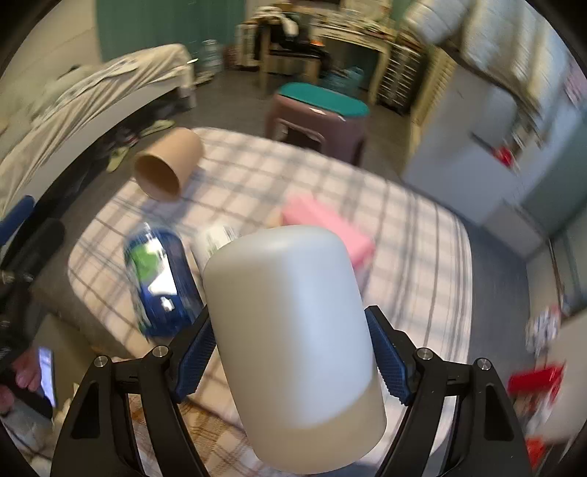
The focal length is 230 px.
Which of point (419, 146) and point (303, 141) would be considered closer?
point (303, 141)

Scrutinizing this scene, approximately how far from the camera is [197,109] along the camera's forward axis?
1460 millimetres

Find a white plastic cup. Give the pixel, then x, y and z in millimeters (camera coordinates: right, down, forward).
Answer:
(294,323), at (0, 27, 75)

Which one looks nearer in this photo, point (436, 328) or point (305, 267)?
point (305, 267)

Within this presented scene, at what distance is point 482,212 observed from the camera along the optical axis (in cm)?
100.5

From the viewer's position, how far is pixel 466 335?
225 millimetres

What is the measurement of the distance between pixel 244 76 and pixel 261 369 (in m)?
2.758

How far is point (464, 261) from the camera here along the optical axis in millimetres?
288

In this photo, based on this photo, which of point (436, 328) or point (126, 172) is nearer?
point (436, 328)

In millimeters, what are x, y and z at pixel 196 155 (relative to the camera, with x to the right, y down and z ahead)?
(-143, -133, 291)

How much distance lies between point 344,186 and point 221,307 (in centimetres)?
30.2

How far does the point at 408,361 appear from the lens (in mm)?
66

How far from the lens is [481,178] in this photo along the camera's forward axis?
86.8 cm

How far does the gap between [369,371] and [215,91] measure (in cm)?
235.5

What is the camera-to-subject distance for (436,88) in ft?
3.686

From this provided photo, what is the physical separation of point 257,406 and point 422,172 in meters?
1.322

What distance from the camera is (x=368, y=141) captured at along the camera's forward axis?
1410 millimetres

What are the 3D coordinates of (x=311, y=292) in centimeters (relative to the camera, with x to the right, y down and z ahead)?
(0.7, 1.7, 8.0)
